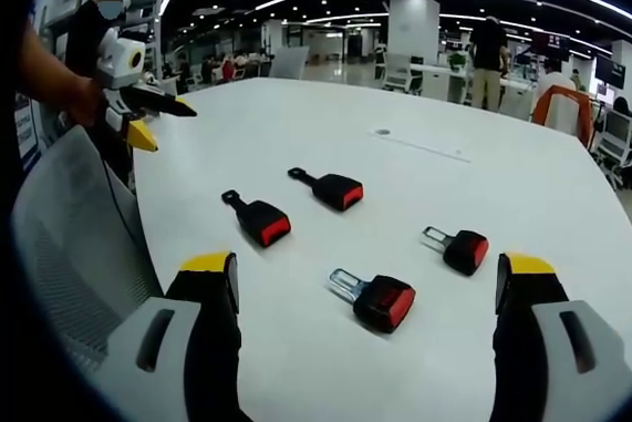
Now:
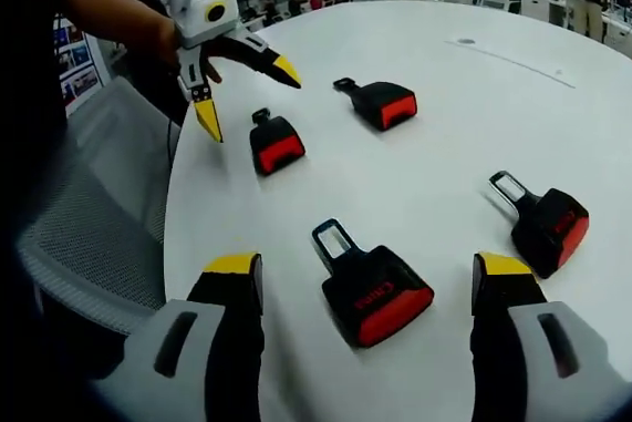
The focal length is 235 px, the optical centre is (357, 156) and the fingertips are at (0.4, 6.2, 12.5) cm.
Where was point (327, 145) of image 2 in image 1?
[303, 223]
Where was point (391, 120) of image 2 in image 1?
[348, 203]
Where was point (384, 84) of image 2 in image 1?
[336, 177]
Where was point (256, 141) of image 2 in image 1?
[251, 221]
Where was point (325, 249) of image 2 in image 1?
[341, 286]
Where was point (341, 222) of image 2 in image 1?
[344, 269]
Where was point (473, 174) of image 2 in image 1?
[410, 231]
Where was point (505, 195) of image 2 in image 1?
[433, 239]
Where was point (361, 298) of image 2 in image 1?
[382, 299]
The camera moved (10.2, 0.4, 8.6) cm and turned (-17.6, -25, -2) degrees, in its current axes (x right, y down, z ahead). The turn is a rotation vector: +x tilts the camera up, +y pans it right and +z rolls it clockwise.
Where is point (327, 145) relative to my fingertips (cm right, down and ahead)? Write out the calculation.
Same point in image 1: (303, 223)
Lens distortion: small
Corrected for the turn = (303, 223) rotated by (17.6, 25, 2) degrees = (407, 148)
Shift in x = 407 - 327 = 80 px
Pixels from centre = 407 - 357 = 50 px
Depth = (focal length × move right - pixels from centre × move ahead) / shift = (235 × 10.2 - 50 × 8.6) / 80 = (2397 - 430) / 80 = 1967 / 80 = 24.6 cm
Right of the camera = (x - centre x) × depth / focal length = (327 - 357) × 24.6 / 235 = -3.1 cm
Down from the camera = (y - centre y) × depth / focal length = (145 - 156) × 24.6 / 235 = -1.2 cm
From the fingertips = (right, down, depth) - fingertips = (-3.1, -1.2, 24.6) - (0.4, 6.2, 12.5) = (-3.5, -7.4, 12.1) cm
Between the fingers? no
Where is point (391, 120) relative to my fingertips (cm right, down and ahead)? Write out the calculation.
Same point in image 1: (348, 203)
Lens distortion: small
Corrected for the turn = (348, 203) rotated by (17.6, 25, 2) degrees = (456, 131)
Shift in x = 456 - 391 = 65 px
Pixels from centre = 456 - 357 = 99 px
Depth = (focal length × move right - pixels from centre × move ahead) / shift = (235 × 10.2 - 99 × 8.6) / 65 = (2397 - 851.4) / 65 = 1545.6 / 65 = 23.8 cm
Right of the camera = (x - centre x) × depth / focal length = (391 - 357) × 23.8 / 235 = 3.4 cm
Down from the camera = (y - centre y) × depth / focal length = (120 - 156) × 23.8 / 235 = -3.6 cm
From the fingertips = (right, down, depth) - fingertips = (3.4, -3.6, 23.8) - (0.4, 6.2, 12.5) = (3.0, -9.8, 11.3) cm
Between the fingers? no
